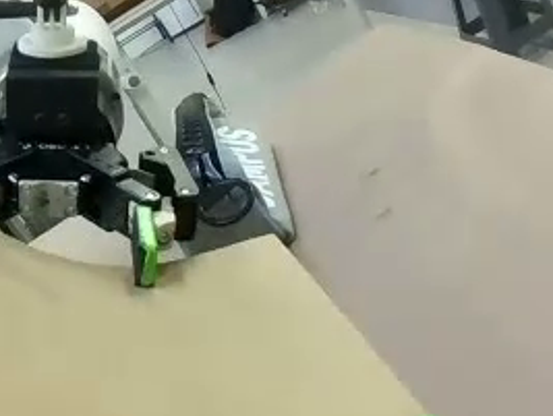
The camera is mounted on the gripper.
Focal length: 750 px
Q: Which is closer: the spot at pixel <371, 321>, the spot at pixel <330, 352>?
A: the spot at pixel <330, 352>
Q: distance from camera to the spot at pixel <307, 197>? Round it. Say it as you would aloud.
A: fifty-eight centimetres
Q: What's the distance from my viewpoint to the spot at pixel <85, 50>? Round it. Say it as you would aloud.
A: forty-one centimetres
Q: Okay, the spot at pixel <473, 350> versus the spot at pixel <268, 36>: which one's closer to the camera?
A: the spot at pixel <473, 350>
Q: From the camera, how far is the spot at pixel <259, 73>? Round it. Say it as you would aloud.
A: three hundred sixty-two centimetres
Q: What is the true 3D distance from the spot at pixel <330, 352> to the spot at pixel <371, 321>? Round it. Say it as you would aloud.
A: fourteen centimetres
